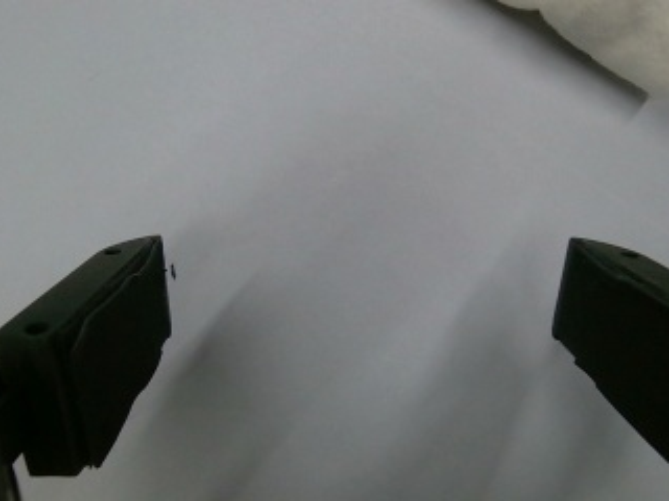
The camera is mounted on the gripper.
**Question:** In this image, which is closer: the cloth at (638, 32) or the spot at (592, 291)?
**Answer:** spot at (592, 291)

**Question:** How much further from the camera does the spot at (362, 151) appear to be than the spot at (375, 343)? (Unit: cm) Leave out the unit.
**Answer:** 2.1

**Question:** Is the spot at (532, 147) more distant from the camera than 8 centimeters? Reply YES or NO.
**Answer:** YES

**Question:** At what distance from the camera does the spot at (624, 224) appear? (Unit: cm) Leave out the unit.
**Answer:** 12.3

**Question:** How far does the camera sit from the spot at (287, 280)? (Unit: cm) Leave out the unit.
**Answer:** 11.5

**Question:** What distance separates the spot at (11, 84) from the camera? (Unit: cm) Leave out the unit.
**Answer:** 13.7

**Question:** How far is the spot at (375, 343) from the cloth at (638, 32)? (Unit: cm) Leave out the unit.
**Answer:** 12.1

